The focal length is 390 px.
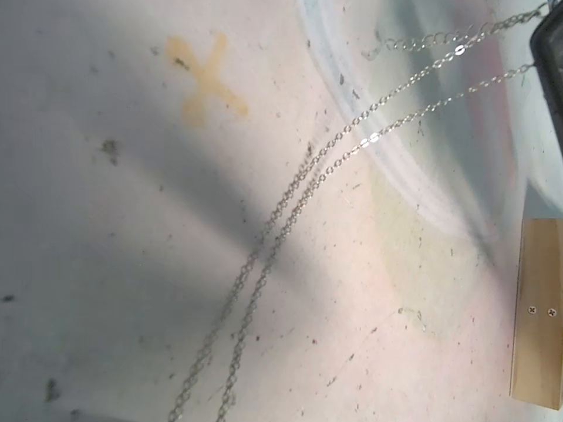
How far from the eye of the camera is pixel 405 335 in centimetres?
17.3

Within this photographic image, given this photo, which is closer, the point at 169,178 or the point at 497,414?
the point at 169,178

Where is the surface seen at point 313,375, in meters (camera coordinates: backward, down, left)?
(-0.127, 0.051, -0.011)

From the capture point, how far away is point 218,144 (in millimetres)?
100

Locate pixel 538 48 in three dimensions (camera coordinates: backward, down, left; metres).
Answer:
(-0.092, -0.036, -0.062)

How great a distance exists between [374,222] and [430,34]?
92 millimetres

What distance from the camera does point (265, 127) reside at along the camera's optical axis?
0.111 meters

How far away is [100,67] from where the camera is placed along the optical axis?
0.081 metres

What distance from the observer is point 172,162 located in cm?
9.1

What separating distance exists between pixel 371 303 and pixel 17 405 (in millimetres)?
116

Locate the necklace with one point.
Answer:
(319, 159)

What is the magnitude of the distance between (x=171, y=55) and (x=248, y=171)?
30 mm

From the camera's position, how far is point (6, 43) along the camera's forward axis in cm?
7.1

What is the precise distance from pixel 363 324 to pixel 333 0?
10.7 cm

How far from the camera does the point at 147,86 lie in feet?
0.286

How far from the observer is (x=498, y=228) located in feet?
0.897

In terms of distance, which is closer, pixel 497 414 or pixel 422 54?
pixel 422 54

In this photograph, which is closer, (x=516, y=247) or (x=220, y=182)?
(x=220, y=182)
